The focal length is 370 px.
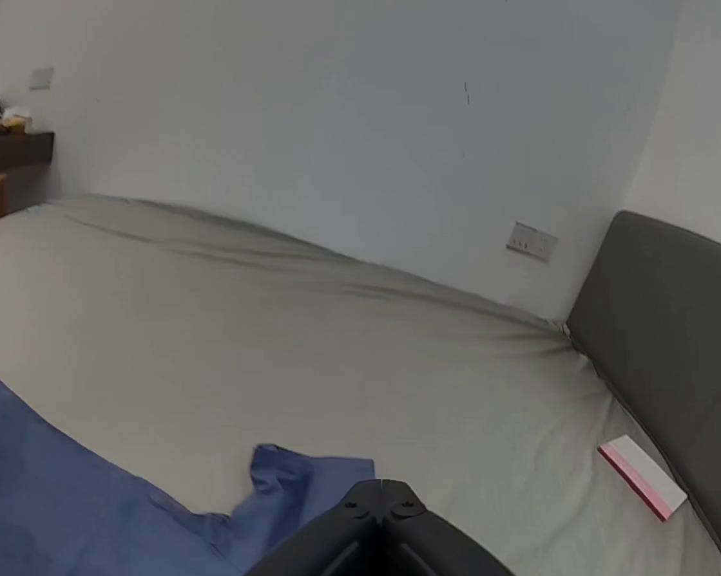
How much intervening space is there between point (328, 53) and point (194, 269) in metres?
0.805

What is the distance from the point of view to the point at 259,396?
515 mm

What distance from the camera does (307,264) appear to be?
3.539 ft

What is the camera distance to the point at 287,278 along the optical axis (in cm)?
94.9

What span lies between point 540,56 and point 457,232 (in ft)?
2.270

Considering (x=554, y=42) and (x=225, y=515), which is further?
(x=554, y=42)

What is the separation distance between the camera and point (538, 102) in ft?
3.392

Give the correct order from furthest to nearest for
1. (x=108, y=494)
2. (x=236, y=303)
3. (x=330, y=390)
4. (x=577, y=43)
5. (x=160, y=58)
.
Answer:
(x=160, y=58) → (x=577, y=43) → (x=236, y=303) → (x=330, y=390) → (x=108, y=494)

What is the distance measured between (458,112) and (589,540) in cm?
117.5

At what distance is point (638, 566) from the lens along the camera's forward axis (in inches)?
12.53

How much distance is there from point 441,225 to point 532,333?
1.547ft

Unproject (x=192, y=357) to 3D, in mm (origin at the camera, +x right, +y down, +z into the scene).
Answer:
(-275, 107, 550)

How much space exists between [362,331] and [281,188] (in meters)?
0.668

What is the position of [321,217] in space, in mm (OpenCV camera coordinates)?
(-133, -241, 1239)

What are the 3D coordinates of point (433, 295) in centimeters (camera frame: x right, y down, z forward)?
(23.0, 2.2, 113.2)

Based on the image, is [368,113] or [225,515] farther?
[368,113]

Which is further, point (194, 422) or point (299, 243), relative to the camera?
point (299, 243)

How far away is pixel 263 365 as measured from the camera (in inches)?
23.11

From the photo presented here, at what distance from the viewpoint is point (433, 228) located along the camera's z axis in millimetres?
1218

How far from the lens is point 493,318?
3.628 feet

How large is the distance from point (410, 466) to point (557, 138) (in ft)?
3.761

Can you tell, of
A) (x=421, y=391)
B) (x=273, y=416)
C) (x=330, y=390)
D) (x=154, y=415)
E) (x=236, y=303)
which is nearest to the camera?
(x=154, y=415)

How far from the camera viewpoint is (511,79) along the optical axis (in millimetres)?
1021
